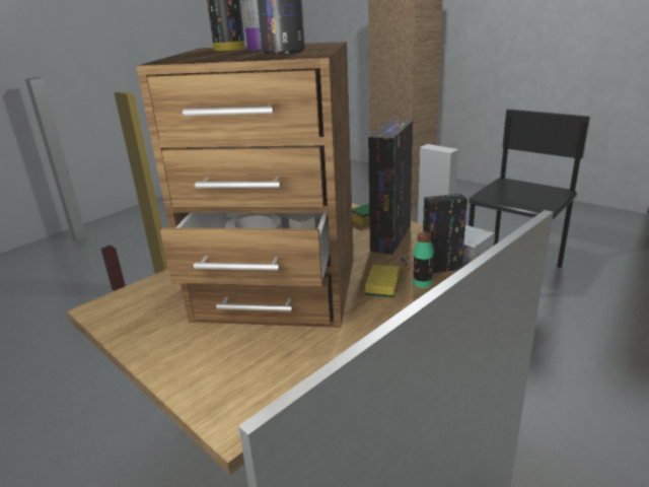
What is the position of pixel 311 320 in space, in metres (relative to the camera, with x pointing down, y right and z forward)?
(0.153, -0.025, 1.014)

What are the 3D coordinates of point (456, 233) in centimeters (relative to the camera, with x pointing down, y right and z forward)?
(-2.2, 30.4, 116.8)

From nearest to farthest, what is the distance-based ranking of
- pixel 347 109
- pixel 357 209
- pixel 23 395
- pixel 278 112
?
1. pixel 278 112
2. pixel 347 109
3. pixel 357 209
4. pixel 23 395

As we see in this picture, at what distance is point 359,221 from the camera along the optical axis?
4.838ft

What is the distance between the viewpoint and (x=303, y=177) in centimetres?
88.3

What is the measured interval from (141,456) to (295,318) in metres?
1.188

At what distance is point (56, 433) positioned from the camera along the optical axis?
6.410 ft

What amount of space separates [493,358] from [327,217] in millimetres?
532

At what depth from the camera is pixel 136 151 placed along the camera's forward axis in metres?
2.477

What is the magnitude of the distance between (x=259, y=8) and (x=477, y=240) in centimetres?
72.1

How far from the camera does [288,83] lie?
2.681 ft

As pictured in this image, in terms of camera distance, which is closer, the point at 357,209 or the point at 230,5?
the point at 230,5

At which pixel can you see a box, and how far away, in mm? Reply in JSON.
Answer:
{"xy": [389, 185], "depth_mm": 1221}

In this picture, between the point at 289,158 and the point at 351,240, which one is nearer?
the point at 289,158

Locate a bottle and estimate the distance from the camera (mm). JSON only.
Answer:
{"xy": [423, 261], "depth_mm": 1120}

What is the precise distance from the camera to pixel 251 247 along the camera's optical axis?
0.885m

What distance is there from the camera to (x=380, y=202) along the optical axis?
1250 mm

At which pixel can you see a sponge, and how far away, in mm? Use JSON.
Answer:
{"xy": [382, 281], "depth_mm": 1132}

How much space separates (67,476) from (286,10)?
172.2 cm

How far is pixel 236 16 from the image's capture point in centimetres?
101.6
